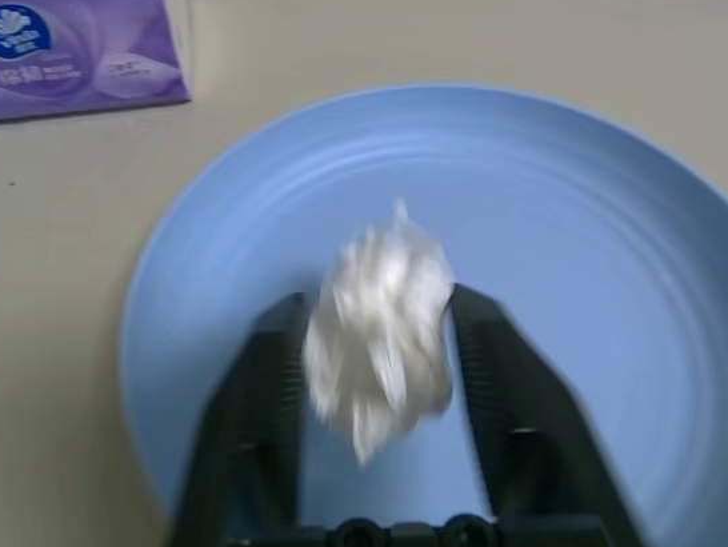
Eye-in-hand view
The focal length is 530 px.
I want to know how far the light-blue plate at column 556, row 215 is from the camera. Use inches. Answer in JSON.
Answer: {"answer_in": 8.3}
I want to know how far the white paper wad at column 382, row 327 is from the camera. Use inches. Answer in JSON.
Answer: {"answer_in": 4.6}
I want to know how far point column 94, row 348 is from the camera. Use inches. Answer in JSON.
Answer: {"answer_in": 6.8}
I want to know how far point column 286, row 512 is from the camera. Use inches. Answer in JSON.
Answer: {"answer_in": 3.4}
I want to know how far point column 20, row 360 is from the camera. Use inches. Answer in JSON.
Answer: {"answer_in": 6.6}
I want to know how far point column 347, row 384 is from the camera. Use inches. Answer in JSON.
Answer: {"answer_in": 4.6}
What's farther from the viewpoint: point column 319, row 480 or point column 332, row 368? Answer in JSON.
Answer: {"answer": "point column 319, row 480"}
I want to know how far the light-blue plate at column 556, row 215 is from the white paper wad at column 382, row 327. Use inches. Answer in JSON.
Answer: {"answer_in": 4.9}
